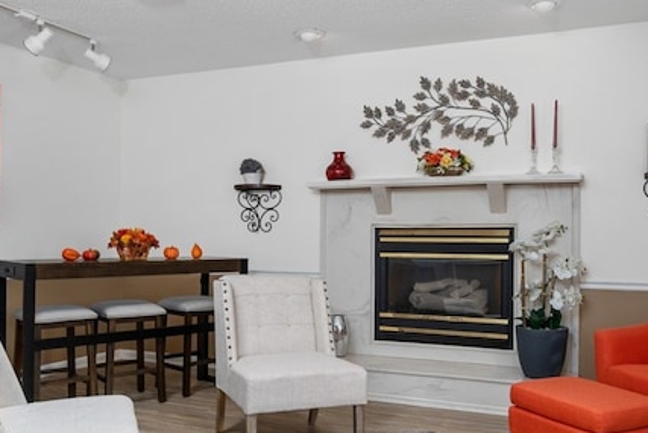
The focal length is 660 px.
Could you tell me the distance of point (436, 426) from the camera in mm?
3749

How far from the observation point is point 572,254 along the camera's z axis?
4247 millimetres

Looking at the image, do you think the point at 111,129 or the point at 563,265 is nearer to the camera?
the point at 563,265

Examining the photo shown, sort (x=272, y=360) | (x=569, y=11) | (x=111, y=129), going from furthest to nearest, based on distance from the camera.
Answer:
(x=111, y=129), (x=569, y=11), (x=272, y=360)

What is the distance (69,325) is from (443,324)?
8.12 feet

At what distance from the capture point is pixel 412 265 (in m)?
4.81

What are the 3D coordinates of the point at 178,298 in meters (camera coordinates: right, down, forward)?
(-1.02, 0.58, 4.67)

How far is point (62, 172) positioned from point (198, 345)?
1.75 m

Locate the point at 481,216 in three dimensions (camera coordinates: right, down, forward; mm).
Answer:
(1079, 2, 4533)

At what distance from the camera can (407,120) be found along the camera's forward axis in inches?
187

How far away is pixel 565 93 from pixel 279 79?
211 centimetres

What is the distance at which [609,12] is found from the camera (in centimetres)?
396

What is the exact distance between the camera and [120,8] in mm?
3939

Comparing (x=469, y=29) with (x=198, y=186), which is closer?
(x=469, y=29)

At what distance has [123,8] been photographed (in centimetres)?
394

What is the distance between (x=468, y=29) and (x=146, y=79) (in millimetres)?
2802

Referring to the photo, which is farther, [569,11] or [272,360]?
[569,11]

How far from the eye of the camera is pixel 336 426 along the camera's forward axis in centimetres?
372

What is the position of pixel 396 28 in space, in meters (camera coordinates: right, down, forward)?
(0.47, -1.20, 4.28)

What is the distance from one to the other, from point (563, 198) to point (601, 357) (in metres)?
1.29

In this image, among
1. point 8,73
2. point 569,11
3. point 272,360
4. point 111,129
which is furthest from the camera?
point 111,129

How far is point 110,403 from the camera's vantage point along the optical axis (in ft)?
8.09

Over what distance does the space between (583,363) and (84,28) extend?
152 inches
